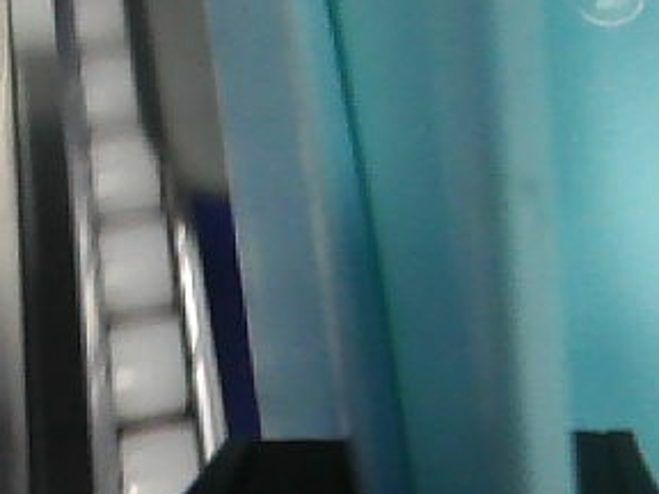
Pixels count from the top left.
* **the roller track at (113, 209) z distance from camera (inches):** 15.1
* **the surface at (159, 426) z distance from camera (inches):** 13.8
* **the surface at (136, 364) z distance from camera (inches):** 14.2
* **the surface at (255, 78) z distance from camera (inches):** 6.5
